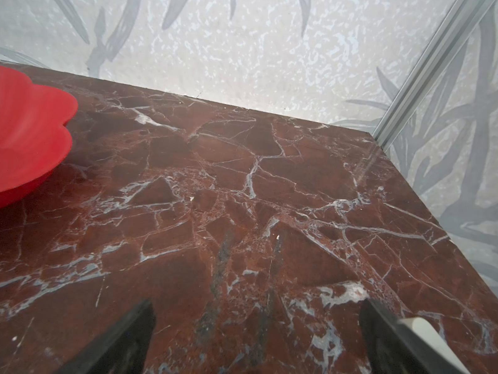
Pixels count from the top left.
The hand-frame displacement from the fingertips to the red scalloped fruit bowl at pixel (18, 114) is 10.0 inches left, 2.0 inches up and 7.1 inches forward.
